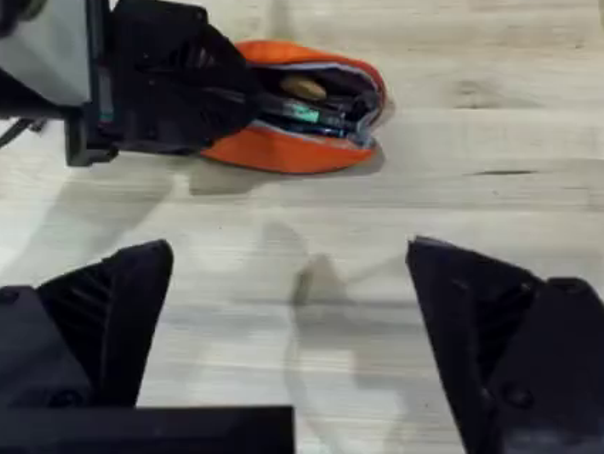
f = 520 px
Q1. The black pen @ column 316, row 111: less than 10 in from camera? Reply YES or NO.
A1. NO

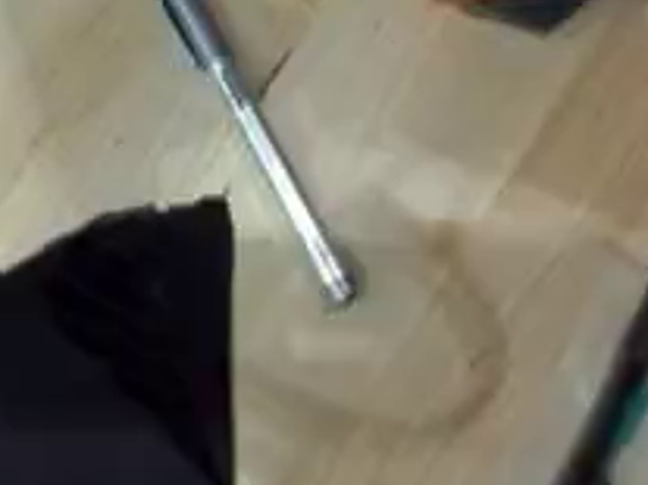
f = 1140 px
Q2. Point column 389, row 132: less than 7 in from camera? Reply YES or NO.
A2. NO

